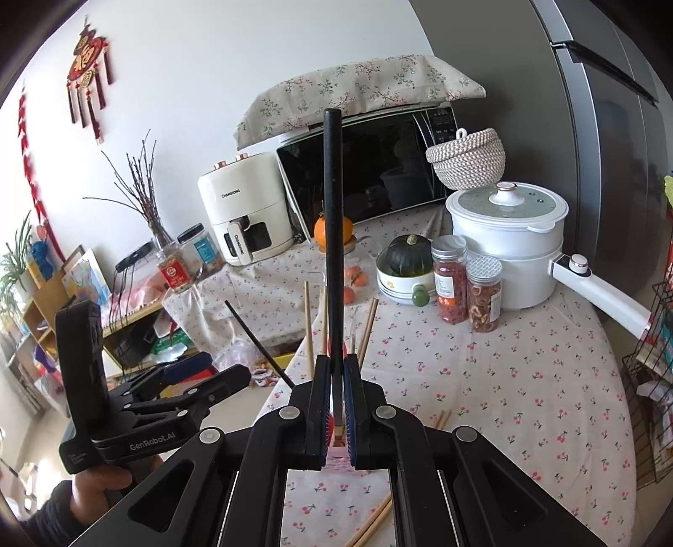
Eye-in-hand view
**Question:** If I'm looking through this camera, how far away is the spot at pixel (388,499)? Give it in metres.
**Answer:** 0.231 m

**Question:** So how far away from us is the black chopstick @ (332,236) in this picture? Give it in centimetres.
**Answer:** 9.3 cm

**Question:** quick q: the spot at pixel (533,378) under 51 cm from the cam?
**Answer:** Yes

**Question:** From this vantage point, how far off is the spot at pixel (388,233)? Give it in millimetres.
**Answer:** 680 mm

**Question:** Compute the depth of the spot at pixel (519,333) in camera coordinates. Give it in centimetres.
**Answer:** 35.6 cm

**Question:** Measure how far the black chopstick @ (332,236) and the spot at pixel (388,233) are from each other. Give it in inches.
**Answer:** 24.4 in

